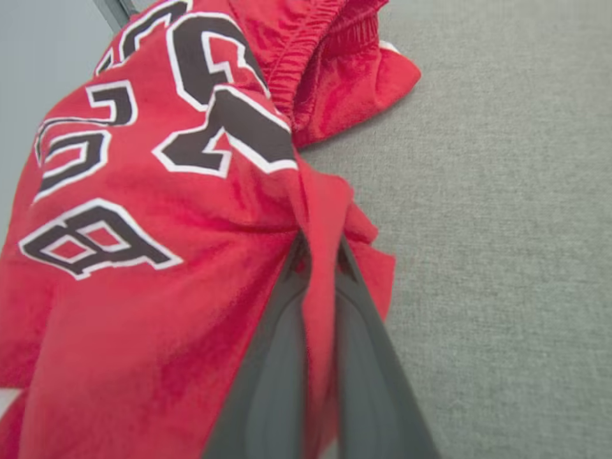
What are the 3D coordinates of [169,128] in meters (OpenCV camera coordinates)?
(-0.052, -0.039, 0.118)

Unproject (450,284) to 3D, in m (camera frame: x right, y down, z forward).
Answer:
(0.062, 0.024, 0.133)

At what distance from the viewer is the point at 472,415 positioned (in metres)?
0.112

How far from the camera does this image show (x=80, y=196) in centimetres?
10.7

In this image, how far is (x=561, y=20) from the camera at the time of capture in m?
0.209

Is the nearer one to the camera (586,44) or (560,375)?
(560,375)

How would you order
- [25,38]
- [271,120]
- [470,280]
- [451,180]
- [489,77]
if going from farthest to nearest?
[25,38] > [489,77] > [451,180] > [470,280] > [271,120]

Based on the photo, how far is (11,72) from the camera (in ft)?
1.420

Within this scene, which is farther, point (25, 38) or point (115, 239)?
point (25, 38)

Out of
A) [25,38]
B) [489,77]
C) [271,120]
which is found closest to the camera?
[271,120]

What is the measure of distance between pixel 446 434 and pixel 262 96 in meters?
0.141

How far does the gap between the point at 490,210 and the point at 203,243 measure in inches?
5.08

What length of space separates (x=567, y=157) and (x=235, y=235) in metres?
0.167

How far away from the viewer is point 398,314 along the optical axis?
0.433 ft

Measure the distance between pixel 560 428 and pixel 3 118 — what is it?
65.9 centimetres

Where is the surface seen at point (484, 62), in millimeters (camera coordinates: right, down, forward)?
(117, -110, 196)

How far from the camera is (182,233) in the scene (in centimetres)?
10.9

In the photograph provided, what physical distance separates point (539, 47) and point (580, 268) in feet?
0.524

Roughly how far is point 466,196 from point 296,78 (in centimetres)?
9.9

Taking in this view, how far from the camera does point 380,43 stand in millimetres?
194

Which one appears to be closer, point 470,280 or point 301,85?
point 470,280

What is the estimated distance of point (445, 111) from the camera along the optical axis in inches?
7.08

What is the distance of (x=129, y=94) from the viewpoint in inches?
5.02
